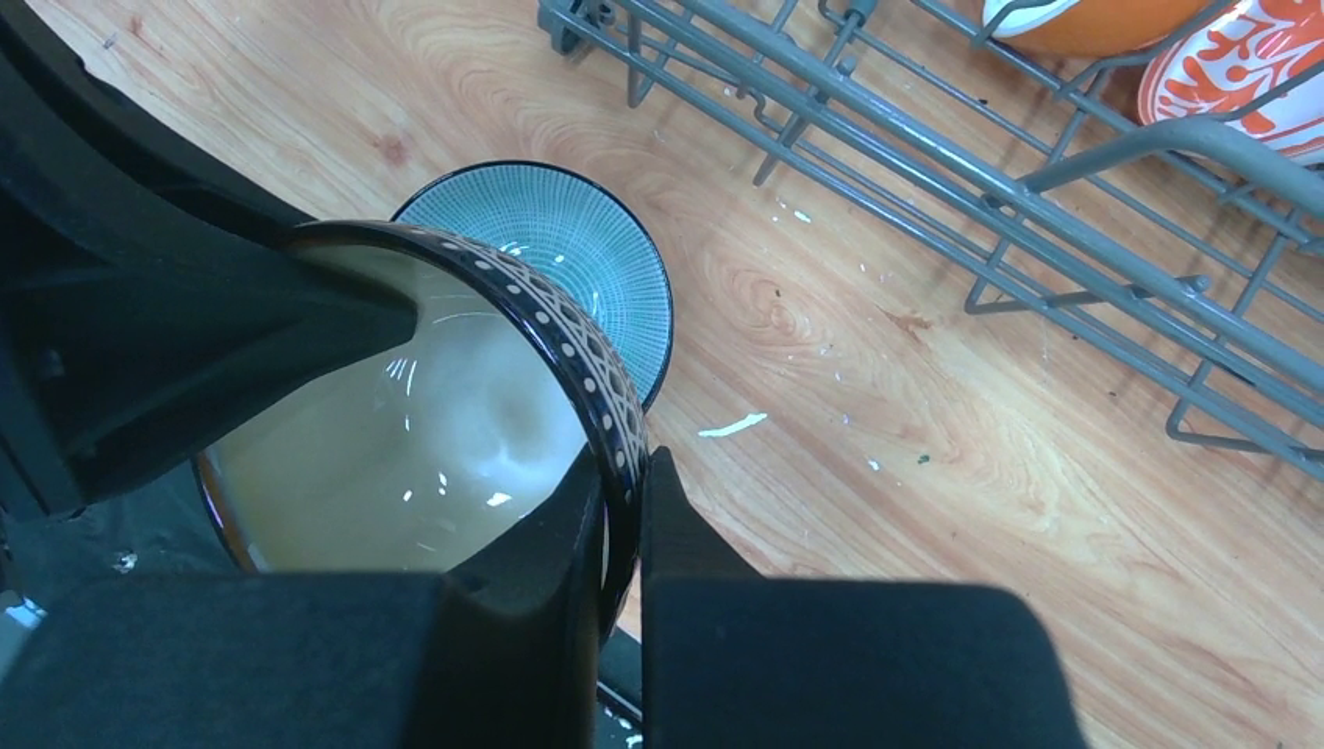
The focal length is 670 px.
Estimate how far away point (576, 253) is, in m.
0.262
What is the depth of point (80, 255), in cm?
9.5
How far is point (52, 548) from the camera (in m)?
0.306
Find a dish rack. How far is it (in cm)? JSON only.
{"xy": [1170, 320], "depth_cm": 19.1}
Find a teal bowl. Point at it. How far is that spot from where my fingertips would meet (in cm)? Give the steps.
Where the fingertips would meet: pixel (628, 459), depth ≈ 14.9 cm
Teal bowl: pixel (522, 206), depth ≈ 24.7 cm
Ahead = object depth − fingertip depth = 24.7 − 14.9 = 9.8 cm
Right of the fingertips ≈ -4.3 cm
Down from the fingertips ≈ -8.0 cm
Total distance = √(ahead² + right² + down²) = √(9.8² + (-4.3)² + (-8.0)²) = 13.4 cm
